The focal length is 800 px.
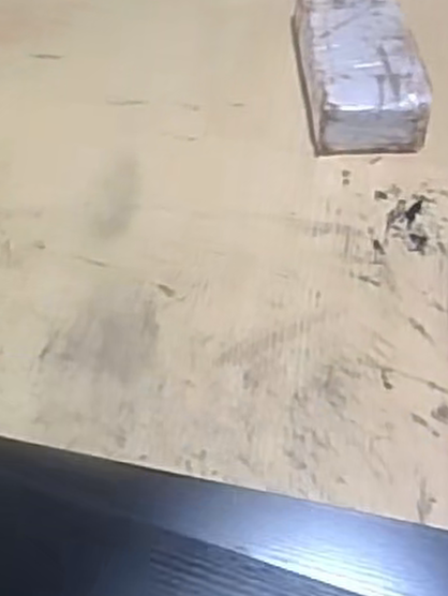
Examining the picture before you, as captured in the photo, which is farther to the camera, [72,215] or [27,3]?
[27,3]

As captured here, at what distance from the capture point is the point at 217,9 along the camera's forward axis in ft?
3.132

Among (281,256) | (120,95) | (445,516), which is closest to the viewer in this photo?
(445,516)

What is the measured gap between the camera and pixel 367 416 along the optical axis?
64.2 centimetres

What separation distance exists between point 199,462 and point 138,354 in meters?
0.106

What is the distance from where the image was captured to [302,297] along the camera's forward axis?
27.95 inches

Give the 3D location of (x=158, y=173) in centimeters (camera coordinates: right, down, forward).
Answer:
(-6.5, -12.3, 78.1)

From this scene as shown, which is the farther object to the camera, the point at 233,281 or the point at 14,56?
the point at 14,56

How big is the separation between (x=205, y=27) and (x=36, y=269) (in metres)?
0.391

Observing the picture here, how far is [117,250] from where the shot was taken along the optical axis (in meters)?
0.735

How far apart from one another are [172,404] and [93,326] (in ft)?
0.338

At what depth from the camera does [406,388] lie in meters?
0.655

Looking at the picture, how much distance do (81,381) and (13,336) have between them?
0.256ft

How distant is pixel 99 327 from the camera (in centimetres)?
68.9

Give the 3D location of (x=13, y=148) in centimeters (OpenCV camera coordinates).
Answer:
(-22.0, -15.6, 81.6)

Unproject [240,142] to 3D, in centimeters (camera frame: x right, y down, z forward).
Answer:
(1.7, -15.8, 80.6)

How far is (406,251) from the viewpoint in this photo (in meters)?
0.737

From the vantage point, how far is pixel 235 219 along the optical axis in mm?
753

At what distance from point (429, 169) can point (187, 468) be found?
38.5cm

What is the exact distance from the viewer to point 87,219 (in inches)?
29.95

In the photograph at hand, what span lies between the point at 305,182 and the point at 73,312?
0.852ft

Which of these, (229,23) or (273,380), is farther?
(229,23)

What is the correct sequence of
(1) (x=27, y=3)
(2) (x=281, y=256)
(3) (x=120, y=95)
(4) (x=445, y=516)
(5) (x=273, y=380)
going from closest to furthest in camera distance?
(4) (x=445, y=516), (5) (x=273, y=380), (2) (x=281, y=256), (3) (x=120, y=95), (1) (x=27, y=3)
